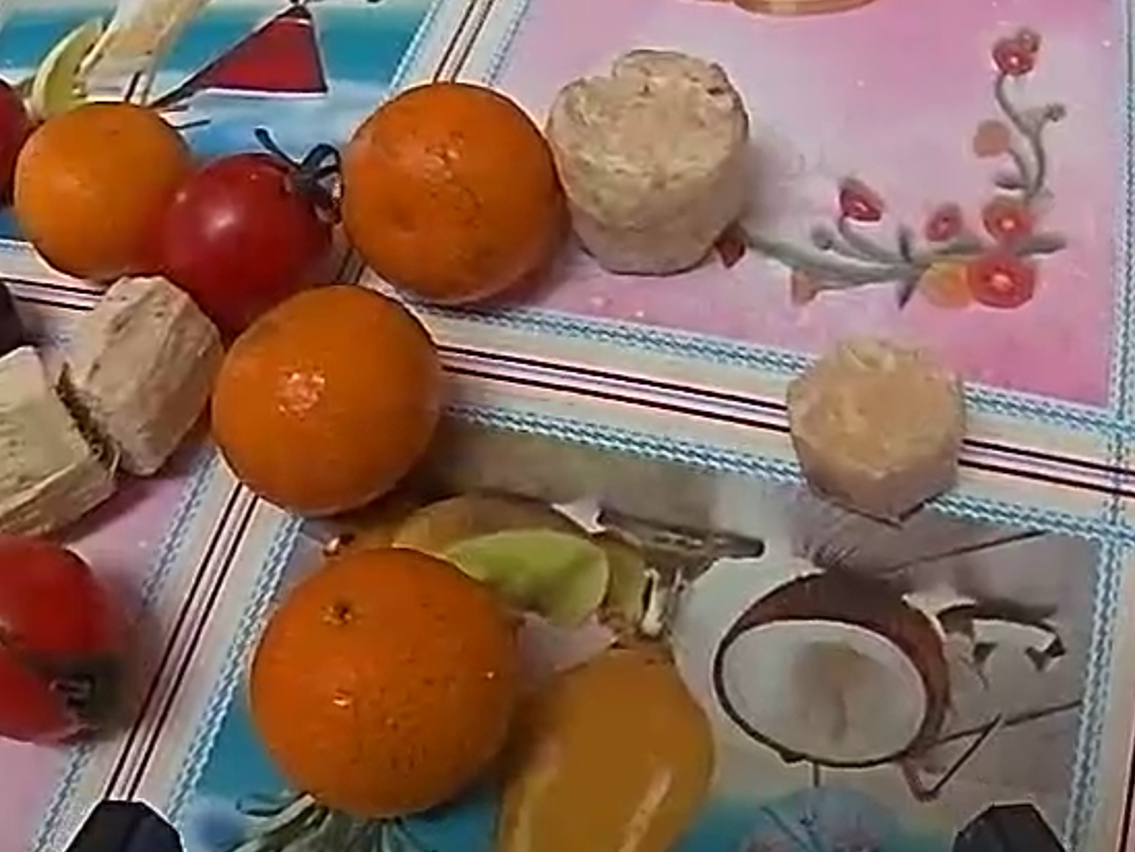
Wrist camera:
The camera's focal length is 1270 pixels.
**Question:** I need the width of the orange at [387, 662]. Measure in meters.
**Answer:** Around 0.034 m, I'd say.

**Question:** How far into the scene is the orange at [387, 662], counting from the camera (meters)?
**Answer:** I'd say 0.155 m.

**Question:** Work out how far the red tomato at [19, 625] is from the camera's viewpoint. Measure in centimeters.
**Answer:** It's about 16.6 cm away.

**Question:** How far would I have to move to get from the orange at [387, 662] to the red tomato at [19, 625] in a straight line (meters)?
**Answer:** Approximately 0.056 m.

